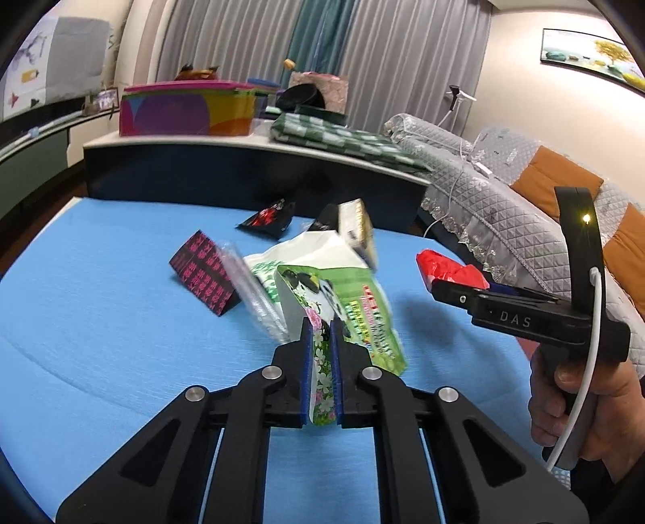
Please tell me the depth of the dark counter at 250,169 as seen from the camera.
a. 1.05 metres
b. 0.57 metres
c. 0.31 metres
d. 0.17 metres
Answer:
c
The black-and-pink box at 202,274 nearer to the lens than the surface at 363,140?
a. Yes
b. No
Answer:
a
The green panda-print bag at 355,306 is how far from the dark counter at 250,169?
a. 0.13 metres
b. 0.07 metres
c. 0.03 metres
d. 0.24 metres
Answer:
d
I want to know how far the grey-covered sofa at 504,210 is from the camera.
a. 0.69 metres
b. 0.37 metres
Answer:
a
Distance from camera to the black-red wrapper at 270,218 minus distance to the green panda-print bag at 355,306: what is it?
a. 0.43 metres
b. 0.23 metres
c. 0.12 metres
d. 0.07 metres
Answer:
c
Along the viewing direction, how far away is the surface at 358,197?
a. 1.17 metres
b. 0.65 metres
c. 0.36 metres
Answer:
c
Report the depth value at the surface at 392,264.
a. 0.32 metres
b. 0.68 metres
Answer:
a
